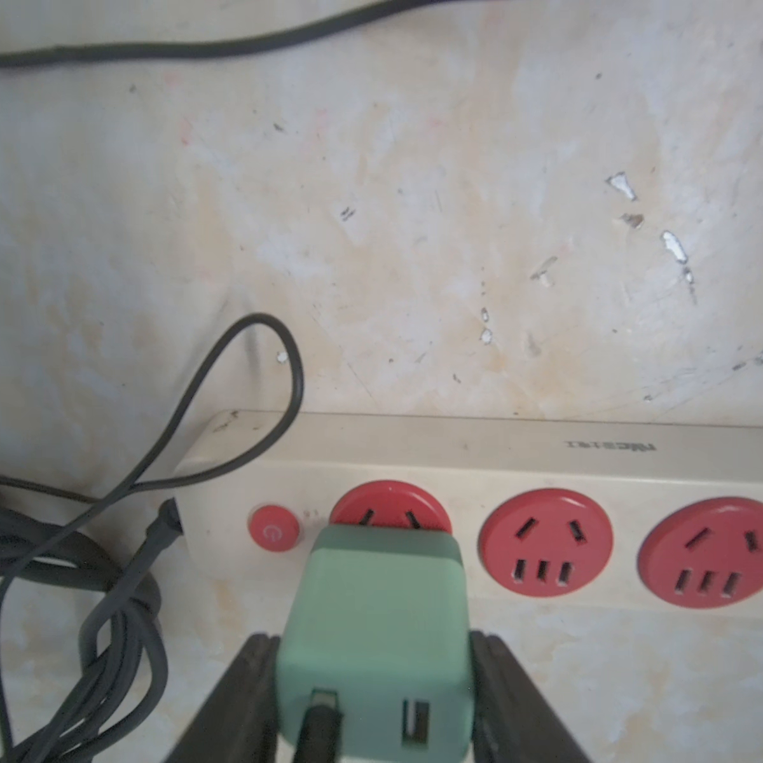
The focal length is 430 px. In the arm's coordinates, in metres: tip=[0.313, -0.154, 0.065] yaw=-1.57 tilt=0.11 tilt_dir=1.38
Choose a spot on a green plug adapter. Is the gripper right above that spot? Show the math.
Green plug adapter: at (374, 645)
Going straight down, the gripper lands at: (360, 644)
Error right in the picture ≈ 0.004 m
Error up in the picture ≈ 0.011 m
Picture right, in the arm's axes = (cos(yaw), sin(yaw)) = (cos(-1.57), sin(-1.57)) = (0.001, -1.000)
Picture up, in the arm's axes = (-sin(yaw), cos(yaw)) = (1.000, 0.001)
Move = error right * picture right + error up * picture up = 0.004 * (0.001, -1.000) + 0.011 * (1.000, 0.001) = (0.011, -0.004) m
Goal = tip + move = (0.313, -0.154) + (0.011, -0.004) = (0.324, -0.158) m
Distance to move = sqrt(0.011^2 + (-0.004)^2) = 0.012 m
Lined up (within 0.02 m)? 0.012 < 0.02, so yes
